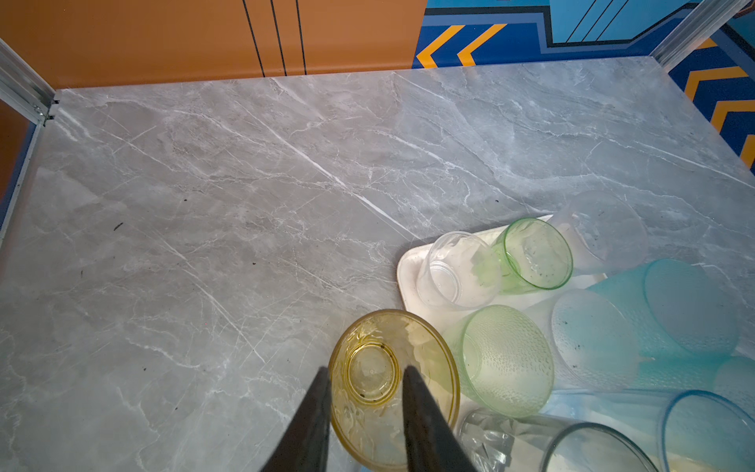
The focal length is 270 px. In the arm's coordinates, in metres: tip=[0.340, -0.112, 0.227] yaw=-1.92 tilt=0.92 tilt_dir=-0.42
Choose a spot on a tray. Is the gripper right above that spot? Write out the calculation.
Tray: pixel (410, 299)
Spot straight below the gripper: (353, 377)
Gap right in the image ≈ 0.074 m
Gap up in the image ≈ 0.075 m
Image right, in the arm's axes = (cos(yaw), sin(yaw)) = (cos(-1.92), sin(-1.92)) = (-0.342, -0.940)
Image up, in the arm's axes = (-sin(yaw), cos(yaw)) = (0.940, -0.342)
Move = gap right * image right + gap up * image up = 0.074 * (-0.342, -0.940) + 0.075 * (0.940, -0.342) = (0.045, -0.095) m
New position = tip + move = (0.340, -0.112) + (0.045, -0.095) = (0.385, -0.207) m
Distance to move = sqrt(0.045^2 + (-0.095)^2) = 0.105 m
Lined up (within 0.02 m)? 0.105 >= 0.02, so no
